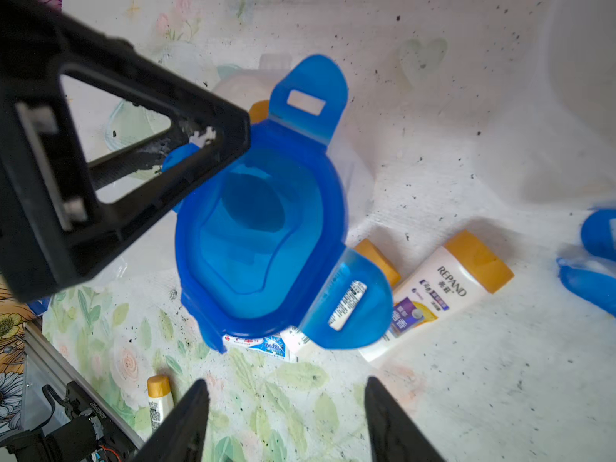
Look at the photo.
Pixel [541, 202] appears at a camera distance of 19.7 centimetres.
Pixel [66, 37] appears at a camera distance of 5.7 centimetres.
Pixel [404, 135] appears at a camera distance of 22.9 centimetres.
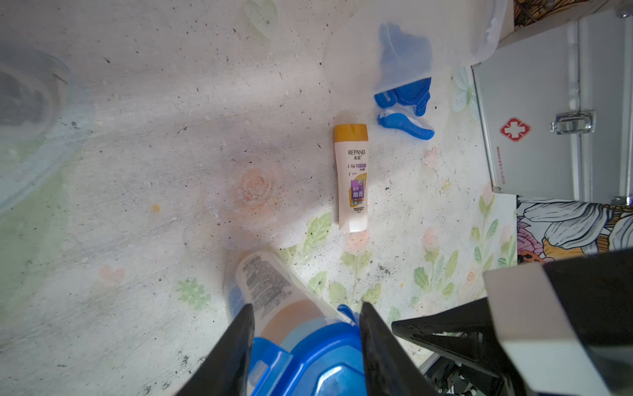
Pixel [73, 188] appears at a camera distance of 16.7 centimetres.
Pixel [84, 236] appears at a camera distance of 17.3 centimetres.
Pixel [401, 376] appears at a camera distance of 6.0 centimetres.
